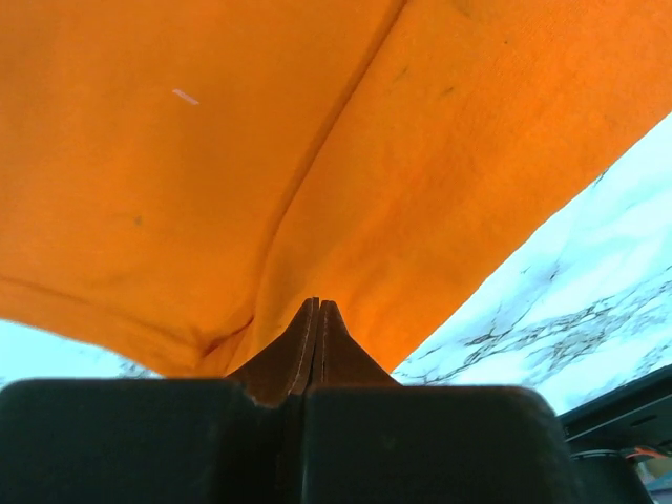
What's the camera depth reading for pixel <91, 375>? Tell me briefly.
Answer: About 22.1 cm.
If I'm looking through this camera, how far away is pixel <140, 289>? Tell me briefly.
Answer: Estimated at 17.6 cm.
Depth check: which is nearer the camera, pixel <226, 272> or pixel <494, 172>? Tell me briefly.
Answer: Pixel <494, 172> is nearer.
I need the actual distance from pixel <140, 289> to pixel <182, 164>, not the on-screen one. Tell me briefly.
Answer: Approximately 6.4 cm.
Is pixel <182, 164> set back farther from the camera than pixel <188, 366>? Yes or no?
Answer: no
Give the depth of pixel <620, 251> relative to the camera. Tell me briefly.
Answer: About 17.7 cm from the camera.
